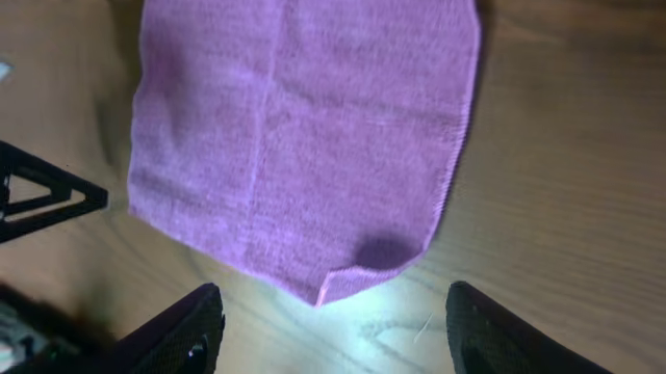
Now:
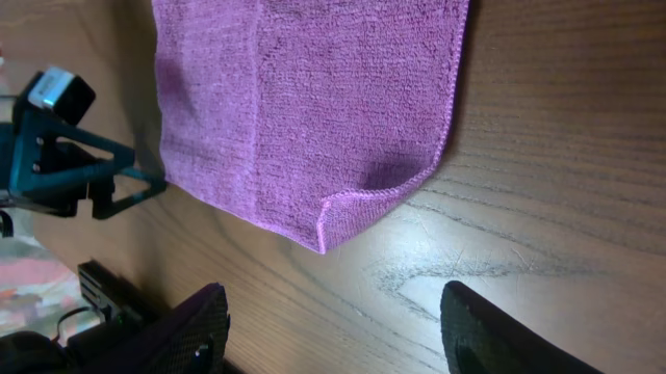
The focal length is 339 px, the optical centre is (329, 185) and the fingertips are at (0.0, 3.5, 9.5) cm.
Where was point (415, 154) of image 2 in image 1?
[406, 237]
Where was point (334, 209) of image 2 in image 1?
[339, 280]
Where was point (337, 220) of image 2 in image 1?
[340, 288]
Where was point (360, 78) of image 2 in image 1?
[364, 166]
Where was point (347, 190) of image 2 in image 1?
[355, 268]
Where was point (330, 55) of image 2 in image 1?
[337, 141]
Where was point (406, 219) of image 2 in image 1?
[390, 283]
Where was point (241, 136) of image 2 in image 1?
[234, 189]
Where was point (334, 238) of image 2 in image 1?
[332, 299]
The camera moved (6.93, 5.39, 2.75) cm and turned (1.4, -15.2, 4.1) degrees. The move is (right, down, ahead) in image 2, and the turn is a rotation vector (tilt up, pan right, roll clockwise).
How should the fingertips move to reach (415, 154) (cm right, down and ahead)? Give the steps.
Match in image 1: (406, 237)
Lens distortion: small
Without the rotation = (406, 237) rotated by (-1.4, 15.2, -4.1) degrees = (514, 242)
Disparity in x = 514 - 415 = 99 px
Pixels from centre = 514 - 329 = 185 px
Depth = (focal length * move right - pixels from centre * move ahead) / disparity = (339 * 6.93 - 185 * 2.75) / 99 = (2349.27 - 508.75) / 99 = 1840.52 / 99 = 18.6 cm
Right of the camera = (x - centre x) * depth / focal length = (415 - 329) * 18.6 / 339 = 4.7 cm
Down from the camera = (y - centre y) * depth / focal length = (154 - 185) * 18.6 / 339 = -1.7 cm
From the fingertips = (right, down, depth) - fingertips = (4.7, -1.7, 18.6) - (0.0, 3.5, 9.5) = (4.7, -5.2, 9.1) cm
Between the fingers? no
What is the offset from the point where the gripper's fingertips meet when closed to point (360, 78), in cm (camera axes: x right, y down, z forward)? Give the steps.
Match in image 1: (364, 166)
Lens distortion: small
Without the rotation = (364, 166) rotated by (-1.4, 15.2, -4.1) degrees = (458, 167)
Disparity in x = 458 - 360 = 98 px
Pixels from centre = 458 - 329 = 129 px
Depth = (focal length * move right - pixels from centre * move ahead) / disparity = (339 * 6.93 - 129 * 2.75) / 98 = (2349.27 - 354.75) / 98 = 1994.52 / 98 = 20.4 cm
Right of the camera = (x - centre x) * depth / focal length = (360 - 329) * 20.4 / 339 = 1.9 cm
Down from the camera = (y - centre y) * depth / focal length = (78 - 185) * 20.4 / 339 = -6.4 cm
From the fingertips = (right, down, depth) - fingertips = (1.9, -6.4, 20.4) - (0.0, 3.5, 9.5) = (1.9, -9.9, 10.9) cm
Between the fingers? no
